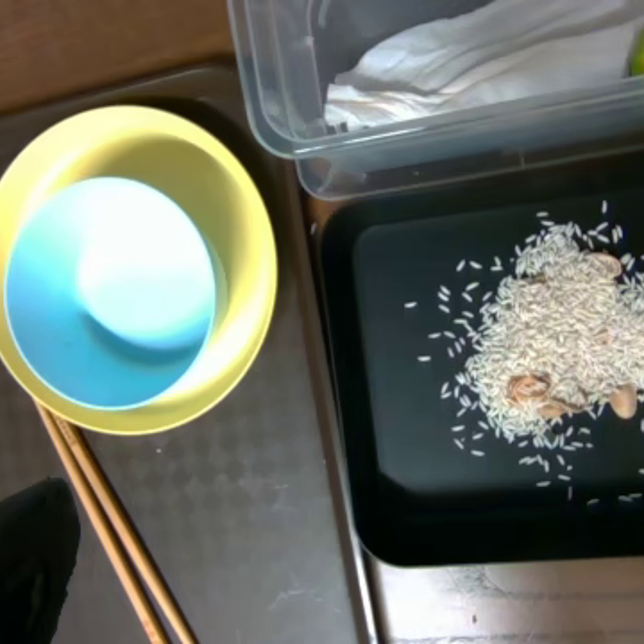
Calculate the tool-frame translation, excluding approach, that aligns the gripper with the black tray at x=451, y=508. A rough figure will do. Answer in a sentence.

Aligning the claw with the black tray at x=451, y=508 in gripper coordinates takes 5cm to the right and 16cm down.

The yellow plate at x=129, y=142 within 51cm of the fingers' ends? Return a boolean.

True

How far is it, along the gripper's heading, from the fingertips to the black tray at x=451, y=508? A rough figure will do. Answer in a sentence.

The along-axis distance from the fingertips to the black tray at x=451, y=508 works out to 18cm.

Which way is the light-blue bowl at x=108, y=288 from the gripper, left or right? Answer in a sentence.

To line up with the light-blue bowl, the gripper must shift left.

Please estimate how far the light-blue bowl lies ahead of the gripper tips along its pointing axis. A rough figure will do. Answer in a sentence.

In the pointing direction, the distance still to close between the jaws and the light-blue bowl is 25cm.

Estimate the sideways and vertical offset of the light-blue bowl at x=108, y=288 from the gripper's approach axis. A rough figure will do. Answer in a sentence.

The sideways and vertical offset from the gripper's axis to the light-blue bowl at x=108, y=288 is 15cm to the left and 6cm down.

